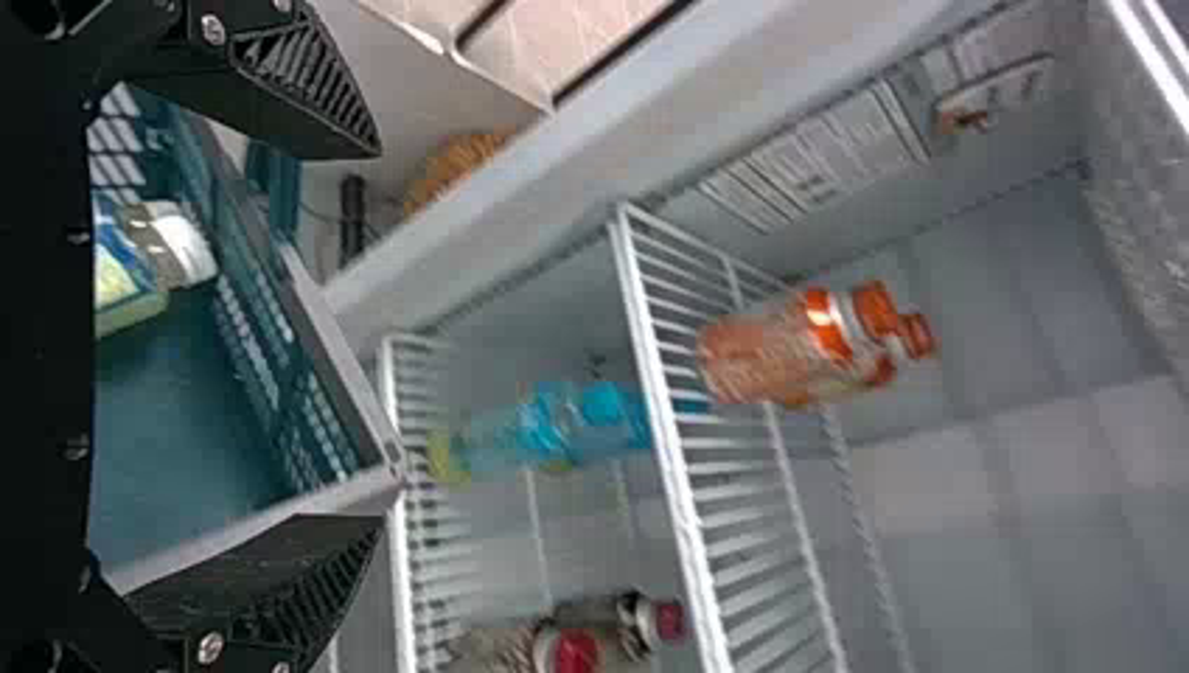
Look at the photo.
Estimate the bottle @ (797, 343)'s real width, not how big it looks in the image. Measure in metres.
0.055 m or so.

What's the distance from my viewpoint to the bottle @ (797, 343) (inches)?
It's 15.4 in away.

